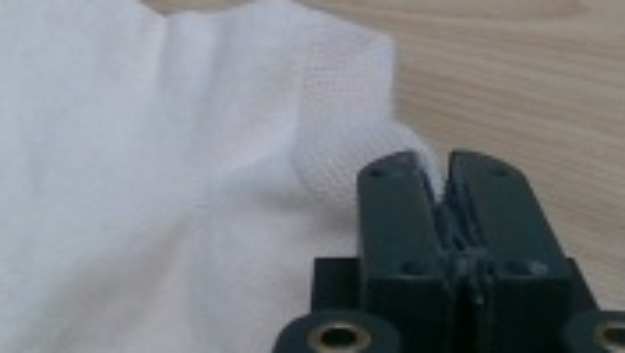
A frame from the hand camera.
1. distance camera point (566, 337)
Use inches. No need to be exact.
About 3 in.
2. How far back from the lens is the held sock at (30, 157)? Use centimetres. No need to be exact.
About 15 cm.
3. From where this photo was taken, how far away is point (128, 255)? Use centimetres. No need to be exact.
About 13 cm.
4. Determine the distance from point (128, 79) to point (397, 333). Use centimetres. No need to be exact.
About 10 cm.
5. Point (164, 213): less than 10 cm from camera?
No.
